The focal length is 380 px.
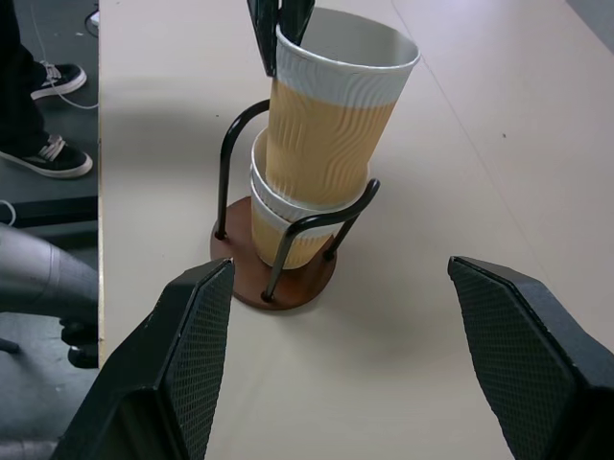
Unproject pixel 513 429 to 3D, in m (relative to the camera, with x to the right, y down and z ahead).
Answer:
(0.042, 0.039, 0.074)

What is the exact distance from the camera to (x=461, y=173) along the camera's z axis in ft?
1.35

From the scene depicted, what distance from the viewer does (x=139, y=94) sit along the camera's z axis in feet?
1.23

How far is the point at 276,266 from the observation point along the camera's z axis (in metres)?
0.24

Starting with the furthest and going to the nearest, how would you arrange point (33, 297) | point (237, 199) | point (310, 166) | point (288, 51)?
point (33, 297) → point (237, 199) → point (310, 166) → point (288, 51)

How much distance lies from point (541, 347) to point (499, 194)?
0.39 meters

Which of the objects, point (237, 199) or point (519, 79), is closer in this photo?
point (237, 199)

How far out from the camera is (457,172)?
0.41 metres

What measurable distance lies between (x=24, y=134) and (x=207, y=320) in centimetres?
120.2

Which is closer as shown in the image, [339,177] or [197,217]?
[339,177]

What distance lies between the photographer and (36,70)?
112.8 centimetres

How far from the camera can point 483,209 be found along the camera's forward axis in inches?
15.36

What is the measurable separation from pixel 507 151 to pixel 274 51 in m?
0.38

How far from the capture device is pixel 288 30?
0.535ft

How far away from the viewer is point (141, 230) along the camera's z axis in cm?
30.5

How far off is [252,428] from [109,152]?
0.26 m

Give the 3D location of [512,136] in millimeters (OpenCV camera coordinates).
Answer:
(259, -116, 461)

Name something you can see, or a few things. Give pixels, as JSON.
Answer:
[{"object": "tan paper cup", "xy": [277, 239]}]
